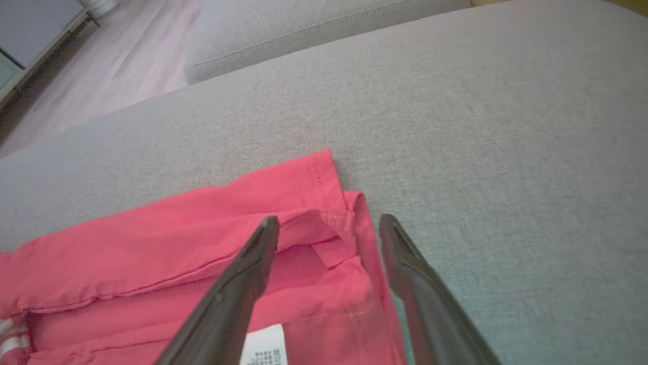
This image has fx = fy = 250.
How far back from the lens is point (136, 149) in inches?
about 10.7 inches

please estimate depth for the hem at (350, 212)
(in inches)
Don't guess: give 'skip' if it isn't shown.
about 6.1 inches

